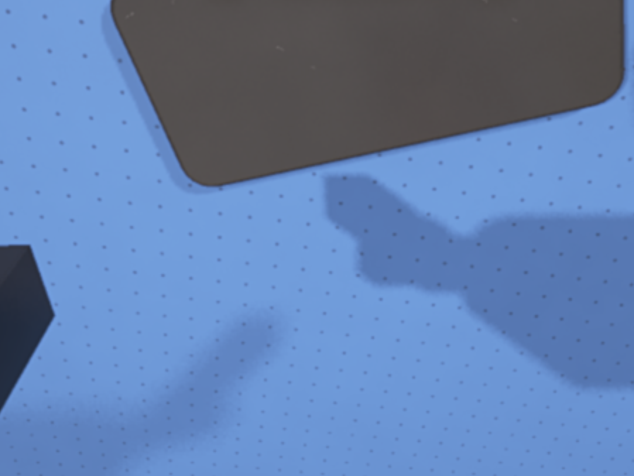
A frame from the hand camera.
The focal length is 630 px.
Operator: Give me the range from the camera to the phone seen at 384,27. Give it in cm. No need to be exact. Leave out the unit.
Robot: 18
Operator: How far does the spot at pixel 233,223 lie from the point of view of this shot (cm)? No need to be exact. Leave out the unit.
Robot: 23
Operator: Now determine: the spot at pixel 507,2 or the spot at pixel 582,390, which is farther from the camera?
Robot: spot at pixel 582,390
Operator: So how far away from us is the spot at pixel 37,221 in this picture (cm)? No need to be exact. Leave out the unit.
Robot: 24
